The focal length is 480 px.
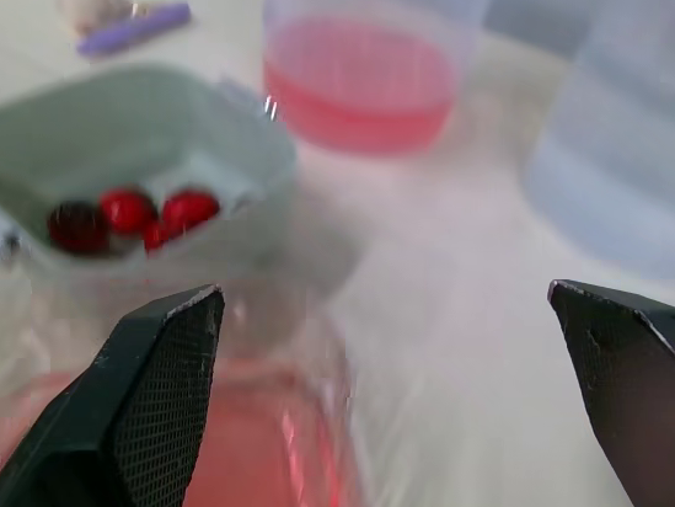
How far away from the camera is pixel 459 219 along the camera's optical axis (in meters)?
0.35

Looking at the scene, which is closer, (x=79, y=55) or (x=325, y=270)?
(x=325, y=270)

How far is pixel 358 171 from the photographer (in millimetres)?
368

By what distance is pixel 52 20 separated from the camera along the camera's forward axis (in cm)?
45.8

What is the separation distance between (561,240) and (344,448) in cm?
21.6

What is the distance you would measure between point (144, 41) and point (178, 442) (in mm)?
472

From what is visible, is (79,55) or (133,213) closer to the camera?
(133,213)

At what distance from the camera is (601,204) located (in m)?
0.31

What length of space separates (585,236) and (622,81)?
10.0 centimetres

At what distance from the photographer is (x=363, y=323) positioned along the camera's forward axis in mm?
272

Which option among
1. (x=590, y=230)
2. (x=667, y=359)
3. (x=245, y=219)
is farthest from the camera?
(x=590, y=230)

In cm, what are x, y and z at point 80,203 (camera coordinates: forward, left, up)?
(28.1, 14.9, 2.9)

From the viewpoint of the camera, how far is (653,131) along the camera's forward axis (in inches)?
10.61

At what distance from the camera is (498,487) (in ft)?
0.71

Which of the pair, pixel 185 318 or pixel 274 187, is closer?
pixel 185 318

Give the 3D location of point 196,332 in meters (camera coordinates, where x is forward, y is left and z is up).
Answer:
(0.085, 0.025, -0.014)

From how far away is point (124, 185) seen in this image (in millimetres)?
319

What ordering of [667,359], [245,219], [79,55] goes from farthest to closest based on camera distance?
[79,55]
[245,219]
[667,359]

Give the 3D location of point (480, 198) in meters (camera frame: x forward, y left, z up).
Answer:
(0.366, -0.109, 0.042)

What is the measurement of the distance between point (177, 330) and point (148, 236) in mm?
225

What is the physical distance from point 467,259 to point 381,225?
0.06 meters

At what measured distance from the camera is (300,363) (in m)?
0.25

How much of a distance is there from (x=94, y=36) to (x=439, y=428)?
1.397ft
